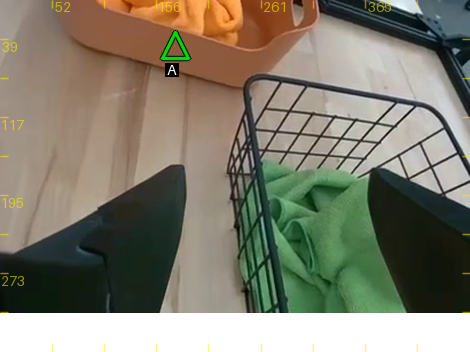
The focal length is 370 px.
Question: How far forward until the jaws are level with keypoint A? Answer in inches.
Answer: about 11.4 inches

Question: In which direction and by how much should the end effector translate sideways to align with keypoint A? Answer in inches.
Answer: left: 3.3 inches

